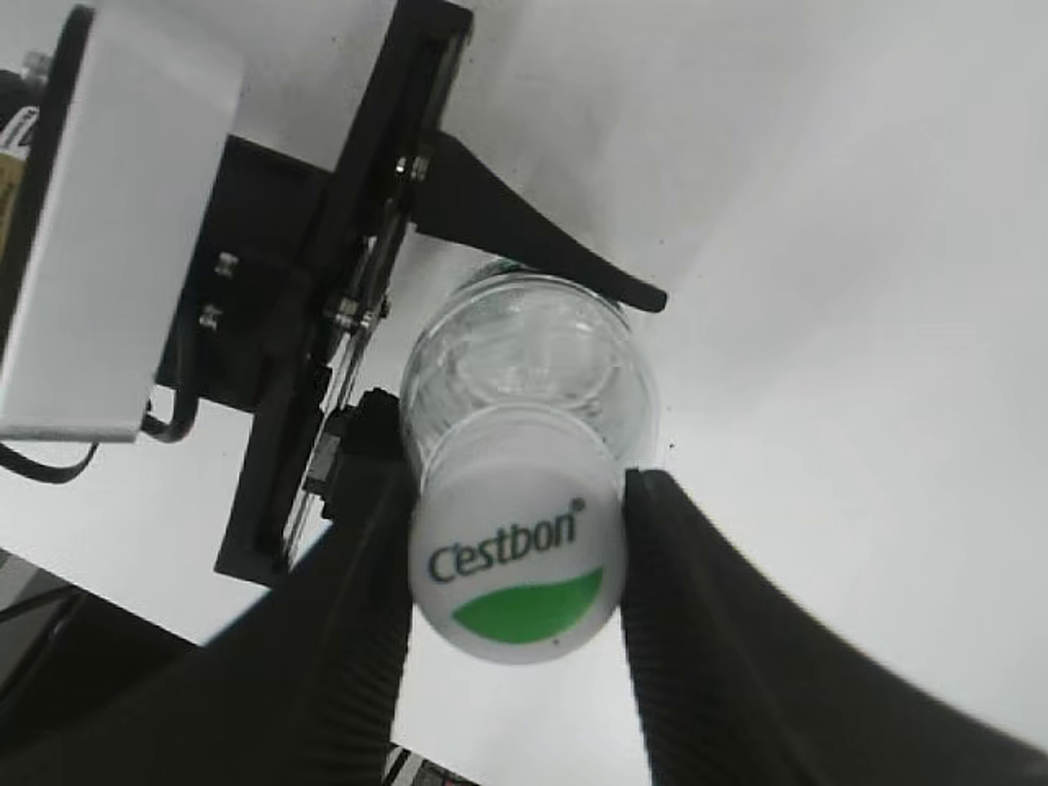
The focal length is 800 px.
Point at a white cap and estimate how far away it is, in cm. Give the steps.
Pixel: (518, 536)
Opposite edges: (518, 406), (518, 662)
Apparent span = 662 - 406 = 256 px
Physical span ≈ 3.8 cm
Depth = focal length · physical span / apparent span = 800 · 3.8 / 256 = 11.9 cm
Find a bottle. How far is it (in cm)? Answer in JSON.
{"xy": [496, 564], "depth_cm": 11.6}
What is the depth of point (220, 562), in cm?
23.8
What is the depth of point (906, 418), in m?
0.304
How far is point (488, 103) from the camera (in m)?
0.291
